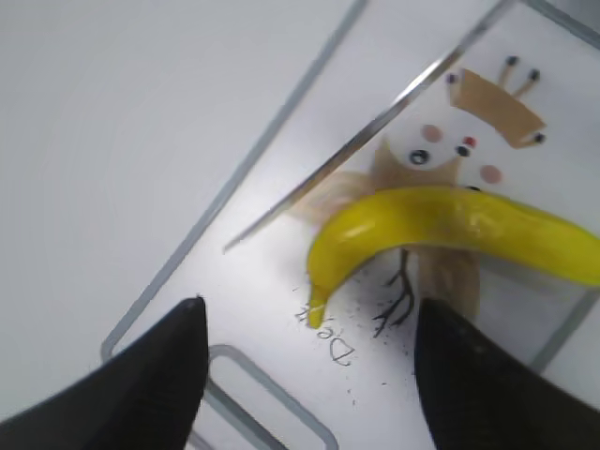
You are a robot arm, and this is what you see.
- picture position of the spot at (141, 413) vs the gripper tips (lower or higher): lower
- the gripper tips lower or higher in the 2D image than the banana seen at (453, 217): lower
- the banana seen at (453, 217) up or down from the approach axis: down
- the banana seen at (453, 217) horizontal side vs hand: right
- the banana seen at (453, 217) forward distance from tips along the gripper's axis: 0.13m
